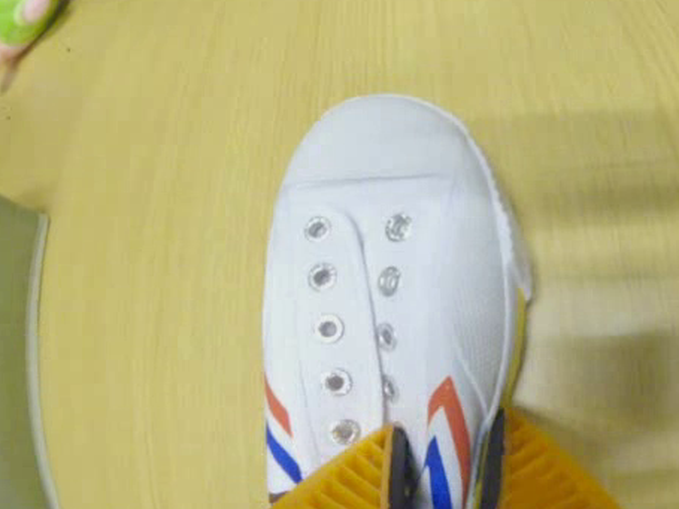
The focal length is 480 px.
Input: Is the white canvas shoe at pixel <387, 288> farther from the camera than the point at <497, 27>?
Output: nope
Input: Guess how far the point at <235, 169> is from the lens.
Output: 24.5 cm
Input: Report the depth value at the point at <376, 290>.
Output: 14.8 cm
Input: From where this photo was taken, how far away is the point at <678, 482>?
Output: 11.9 cm
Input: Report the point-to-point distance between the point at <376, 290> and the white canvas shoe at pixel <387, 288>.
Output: 0.4 cm
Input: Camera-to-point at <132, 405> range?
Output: 23.1 cm
